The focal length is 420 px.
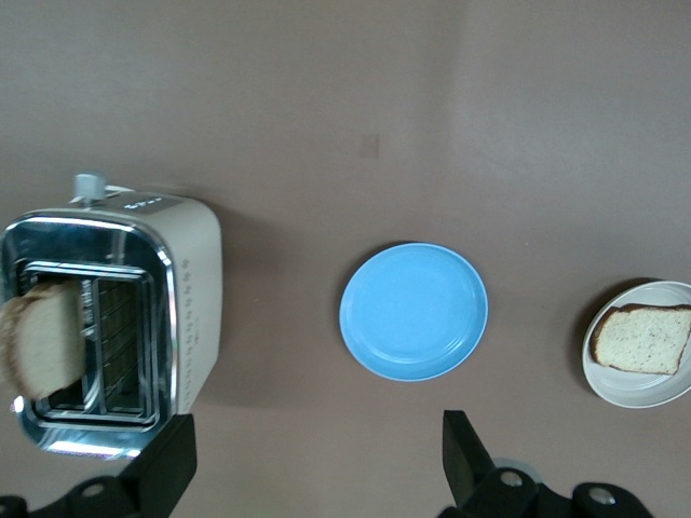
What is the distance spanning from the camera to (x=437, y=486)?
663mm

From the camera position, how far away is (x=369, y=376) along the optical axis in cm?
60.5

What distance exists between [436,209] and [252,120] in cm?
25.7

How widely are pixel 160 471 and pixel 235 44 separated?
48.7 cm

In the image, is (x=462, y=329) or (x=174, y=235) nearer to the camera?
(x=174, y=235)

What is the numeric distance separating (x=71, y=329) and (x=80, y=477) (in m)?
0.395

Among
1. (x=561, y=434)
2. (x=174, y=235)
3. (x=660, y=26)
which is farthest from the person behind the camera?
(x=561, y=434)

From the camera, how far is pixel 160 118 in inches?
19.75

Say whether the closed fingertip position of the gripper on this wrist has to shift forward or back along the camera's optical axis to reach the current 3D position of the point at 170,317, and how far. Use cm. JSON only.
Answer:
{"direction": "forward", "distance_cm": 21.6}

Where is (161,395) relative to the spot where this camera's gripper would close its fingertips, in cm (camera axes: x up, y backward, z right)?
(-6.5, -23.8, -17.1)

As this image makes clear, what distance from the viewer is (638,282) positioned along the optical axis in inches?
22.99

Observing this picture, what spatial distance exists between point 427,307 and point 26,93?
55.7 cm

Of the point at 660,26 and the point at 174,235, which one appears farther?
the point at 660,26

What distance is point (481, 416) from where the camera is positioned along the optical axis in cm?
63.1

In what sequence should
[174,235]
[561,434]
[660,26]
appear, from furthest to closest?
[561,434]
[660,26]
[174,235]

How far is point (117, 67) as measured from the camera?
485mm

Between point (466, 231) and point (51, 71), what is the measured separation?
21.24 inches

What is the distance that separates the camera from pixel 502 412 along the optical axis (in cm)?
63.1

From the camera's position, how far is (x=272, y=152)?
20.39 inches

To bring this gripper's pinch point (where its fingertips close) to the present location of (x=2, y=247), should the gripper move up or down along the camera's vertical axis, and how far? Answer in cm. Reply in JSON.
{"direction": "up", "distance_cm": 7.6}

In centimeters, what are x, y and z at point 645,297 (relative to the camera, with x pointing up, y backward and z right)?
(-4.7, -58.3, 41.7)

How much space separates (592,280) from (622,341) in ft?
0.330

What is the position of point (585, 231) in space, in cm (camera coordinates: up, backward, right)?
(4.4, -56.2, 32.0)

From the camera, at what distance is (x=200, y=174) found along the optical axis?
521mm

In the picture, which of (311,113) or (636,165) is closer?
(311,113)

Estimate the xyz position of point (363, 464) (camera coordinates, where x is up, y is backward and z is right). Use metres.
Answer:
(-0.311, -0.645, 0.022)

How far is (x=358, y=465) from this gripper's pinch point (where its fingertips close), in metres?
0.544
